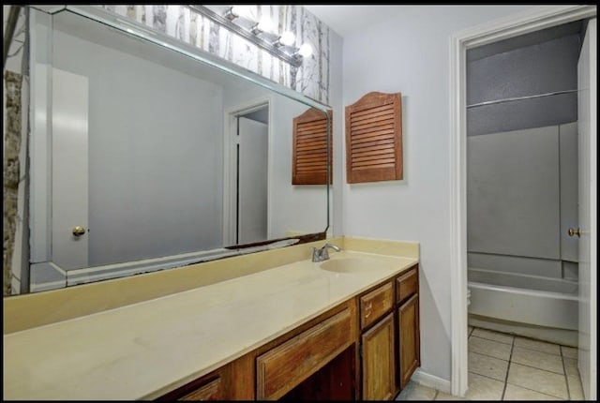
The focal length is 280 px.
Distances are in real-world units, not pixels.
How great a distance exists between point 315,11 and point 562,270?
8.92 ft

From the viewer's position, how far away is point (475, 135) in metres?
2.71

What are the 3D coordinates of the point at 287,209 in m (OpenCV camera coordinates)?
(-0.07, 0.05, 1.62)

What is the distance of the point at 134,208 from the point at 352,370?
101 centimetres

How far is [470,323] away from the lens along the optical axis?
2.25m

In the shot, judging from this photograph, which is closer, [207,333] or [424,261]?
[207,333]

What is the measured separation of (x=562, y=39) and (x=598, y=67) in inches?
57.8

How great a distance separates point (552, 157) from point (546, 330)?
1.35m

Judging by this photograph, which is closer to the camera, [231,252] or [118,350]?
[118,350]

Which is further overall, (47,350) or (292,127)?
(292,127)

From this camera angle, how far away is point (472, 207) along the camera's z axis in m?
2.70

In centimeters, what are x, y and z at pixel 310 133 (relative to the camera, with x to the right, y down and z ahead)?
(7, -42, 177)

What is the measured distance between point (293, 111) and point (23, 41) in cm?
114

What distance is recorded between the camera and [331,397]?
42.3 inches

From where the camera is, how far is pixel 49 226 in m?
0.82

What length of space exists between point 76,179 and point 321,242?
126 cm

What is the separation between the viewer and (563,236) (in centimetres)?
229

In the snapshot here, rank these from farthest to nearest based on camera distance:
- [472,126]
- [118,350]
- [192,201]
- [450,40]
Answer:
[472,126] > [450,40] > [192,201] > [118,350]

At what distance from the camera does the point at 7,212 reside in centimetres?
75

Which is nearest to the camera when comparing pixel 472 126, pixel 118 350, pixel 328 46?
pixel 118 350

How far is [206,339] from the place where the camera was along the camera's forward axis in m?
0.70

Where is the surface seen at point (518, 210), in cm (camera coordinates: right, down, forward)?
(192, 8, 249)

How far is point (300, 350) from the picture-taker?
84 centimetres
